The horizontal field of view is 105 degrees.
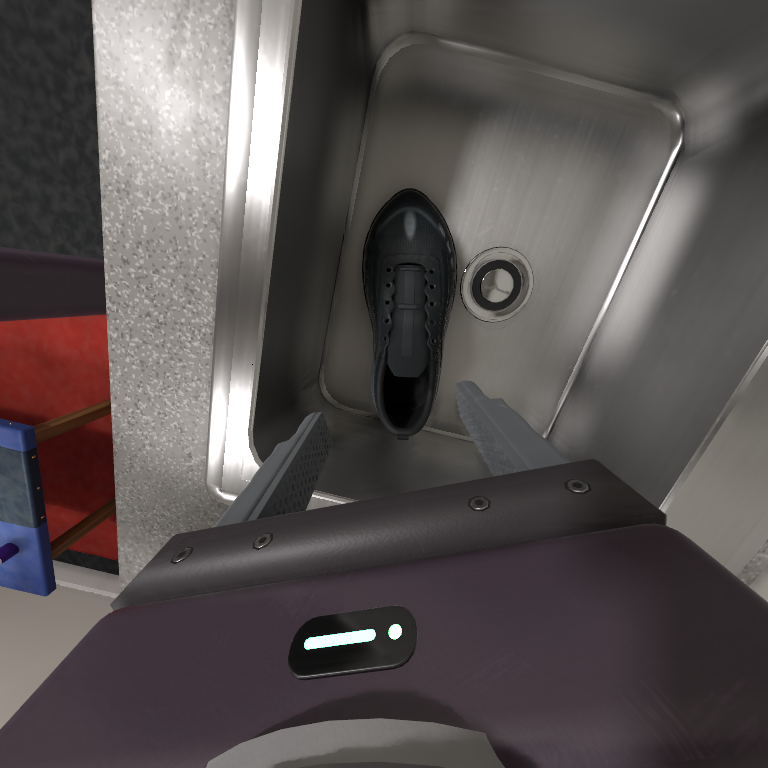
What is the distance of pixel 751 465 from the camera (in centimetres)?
24.0

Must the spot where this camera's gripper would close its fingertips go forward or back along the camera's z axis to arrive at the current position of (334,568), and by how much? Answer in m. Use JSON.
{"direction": "back", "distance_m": 0.128}

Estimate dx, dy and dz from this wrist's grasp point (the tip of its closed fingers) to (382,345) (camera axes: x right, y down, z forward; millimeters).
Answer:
(-6, -61, 130)

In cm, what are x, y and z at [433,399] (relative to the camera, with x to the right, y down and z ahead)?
(5.6, 1.8, 33.0)

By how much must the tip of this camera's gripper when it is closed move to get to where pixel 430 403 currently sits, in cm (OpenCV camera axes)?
(4.7, 0.2, 13.9)

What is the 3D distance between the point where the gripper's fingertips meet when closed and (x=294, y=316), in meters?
0.16

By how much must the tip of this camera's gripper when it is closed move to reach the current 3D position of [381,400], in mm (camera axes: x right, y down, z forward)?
(-8, -1, 142)

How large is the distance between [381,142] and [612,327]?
1.153ft

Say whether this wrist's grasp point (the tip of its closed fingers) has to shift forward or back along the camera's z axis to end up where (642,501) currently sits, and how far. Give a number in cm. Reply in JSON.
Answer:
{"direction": "back", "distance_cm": 13.0}

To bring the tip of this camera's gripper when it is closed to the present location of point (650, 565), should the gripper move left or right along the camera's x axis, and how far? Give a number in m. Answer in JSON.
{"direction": "right", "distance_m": 0.035}

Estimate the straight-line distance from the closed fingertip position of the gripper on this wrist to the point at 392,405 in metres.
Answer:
0.22

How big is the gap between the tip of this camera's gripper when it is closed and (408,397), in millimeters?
213

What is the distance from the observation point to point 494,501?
0.06 metres

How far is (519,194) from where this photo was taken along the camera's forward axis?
0.34 m

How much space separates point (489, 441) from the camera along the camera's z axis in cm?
11.6

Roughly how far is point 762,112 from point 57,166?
175.8cm

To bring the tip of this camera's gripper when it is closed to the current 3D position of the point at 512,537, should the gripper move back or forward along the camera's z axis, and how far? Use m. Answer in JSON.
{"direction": "back", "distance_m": 0.131}

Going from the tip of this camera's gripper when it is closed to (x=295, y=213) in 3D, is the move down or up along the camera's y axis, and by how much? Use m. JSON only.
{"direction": "up", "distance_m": 0.156}

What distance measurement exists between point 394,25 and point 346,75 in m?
0.10

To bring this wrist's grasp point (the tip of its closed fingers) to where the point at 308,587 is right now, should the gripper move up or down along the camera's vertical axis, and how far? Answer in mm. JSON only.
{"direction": "down", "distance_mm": 17}
